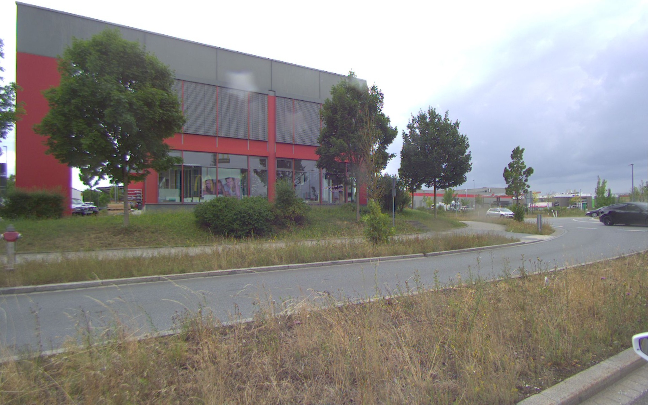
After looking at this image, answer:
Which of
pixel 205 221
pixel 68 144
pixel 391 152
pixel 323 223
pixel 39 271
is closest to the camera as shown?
pixel 39 271

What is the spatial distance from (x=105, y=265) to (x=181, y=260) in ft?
5.32

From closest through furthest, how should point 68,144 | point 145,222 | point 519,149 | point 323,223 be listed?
1. point 68,144
2. point 145,222
3. point 323,223
4. point 519,149

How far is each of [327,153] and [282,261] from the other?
11996 millimetres

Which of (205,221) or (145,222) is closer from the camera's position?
(145,222)

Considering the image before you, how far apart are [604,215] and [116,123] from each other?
30915mm

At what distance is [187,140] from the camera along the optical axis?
73.0 ft

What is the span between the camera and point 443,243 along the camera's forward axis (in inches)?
517

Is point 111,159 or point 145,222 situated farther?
point 145,222

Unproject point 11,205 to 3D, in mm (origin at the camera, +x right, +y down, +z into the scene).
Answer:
(-15674, 11, 16538)

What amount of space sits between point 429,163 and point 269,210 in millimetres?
12587

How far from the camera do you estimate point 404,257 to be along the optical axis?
35.6 feet

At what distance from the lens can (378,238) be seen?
41.4 ft

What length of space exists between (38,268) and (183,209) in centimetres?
1193

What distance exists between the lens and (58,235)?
1269cm

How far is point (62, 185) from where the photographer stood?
1898cm

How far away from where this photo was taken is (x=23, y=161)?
18.2m

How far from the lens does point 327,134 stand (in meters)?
21.3

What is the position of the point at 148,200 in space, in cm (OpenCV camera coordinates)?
(-1130, -25, 2106)

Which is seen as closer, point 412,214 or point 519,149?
point 412,214

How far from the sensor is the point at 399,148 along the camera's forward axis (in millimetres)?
26031

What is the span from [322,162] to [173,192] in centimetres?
1050

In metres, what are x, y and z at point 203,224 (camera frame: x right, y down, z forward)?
(-6.00, 0.93, 16.18)
